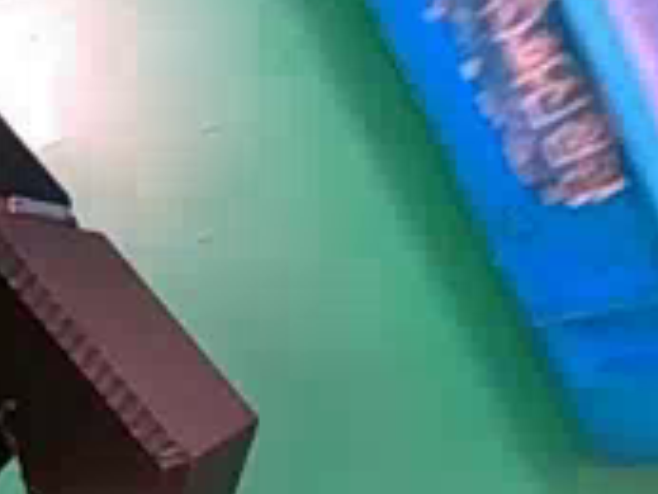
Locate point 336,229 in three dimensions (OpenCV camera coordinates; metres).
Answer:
(0.004, -0.007, 0.348)

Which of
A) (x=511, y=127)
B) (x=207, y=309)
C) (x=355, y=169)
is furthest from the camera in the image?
(x=355, y=169)

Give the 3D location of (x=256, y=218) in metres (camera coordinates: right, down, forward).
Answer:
(-0.028, -0.011, 0.332)

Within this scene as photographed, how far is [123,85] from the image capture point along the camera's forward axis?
1.050ft

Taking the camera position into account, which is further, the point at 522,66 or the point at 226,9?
the point at 226,9

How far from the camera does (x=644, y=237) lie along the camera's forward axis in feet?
1.005

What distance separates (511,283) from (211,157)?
0.472ft

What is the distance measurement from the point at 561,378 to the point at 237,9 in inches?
8.67

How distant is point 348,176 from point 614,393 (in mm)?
150

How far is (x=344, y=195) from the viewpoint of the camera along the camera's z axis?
0.354 meters

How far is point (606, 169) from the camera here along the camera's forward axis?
30.8cm

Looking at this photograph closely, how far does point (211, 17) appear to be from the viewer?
0.344 metres

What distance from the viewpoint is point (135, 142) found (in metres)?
0.317

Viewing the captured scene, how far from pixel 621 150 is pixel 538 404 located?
136 mm

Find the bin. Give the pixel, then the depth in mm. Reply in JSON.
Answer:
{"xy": [652, 385], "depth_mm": 330}

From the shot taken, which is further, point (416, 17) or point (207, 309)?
point (416, 17)

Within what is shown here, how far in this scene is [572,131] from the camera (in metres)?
0.313

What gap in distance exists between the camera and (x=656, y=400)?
331 millimetres
